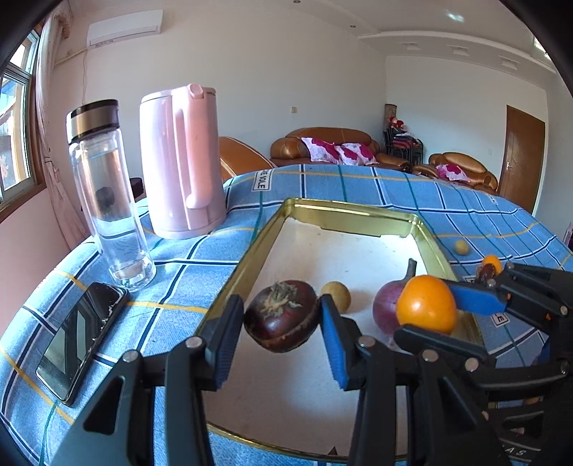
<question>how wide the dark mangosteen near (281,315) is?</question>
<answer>Width-wise, the dark mangosteen near (281,315) comes in at 4.2 centimeters.</answer>
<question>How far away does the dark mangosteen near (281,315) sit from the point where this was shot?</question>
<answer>Relative to the camera, the dark mangosteen near (281,315) sits at a depth of 10.3 centimeters.</answer>
